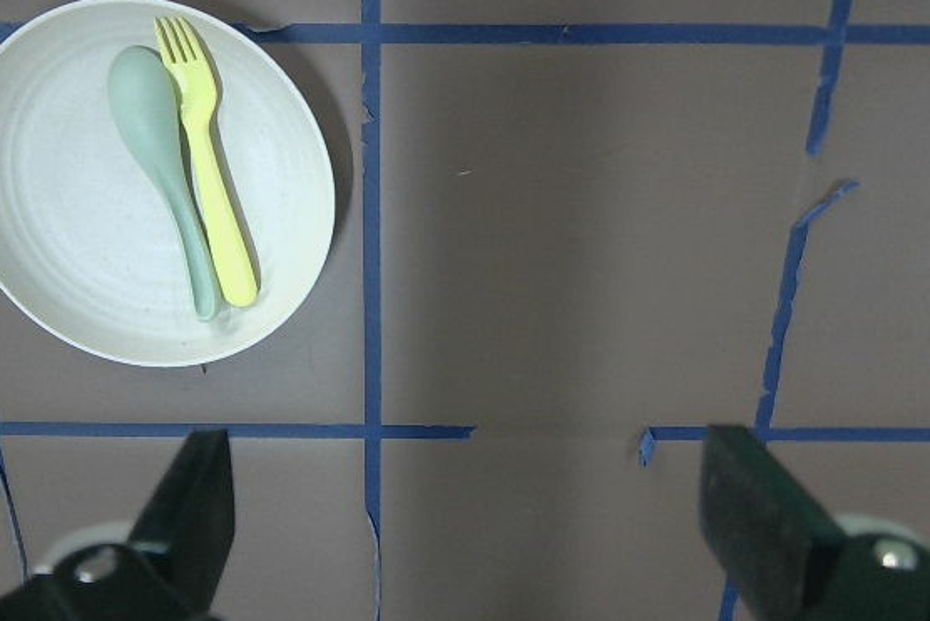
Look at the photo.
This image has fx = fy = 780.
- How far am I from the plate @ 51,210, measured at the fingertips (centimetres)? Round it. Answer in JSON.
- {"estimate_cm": 35}
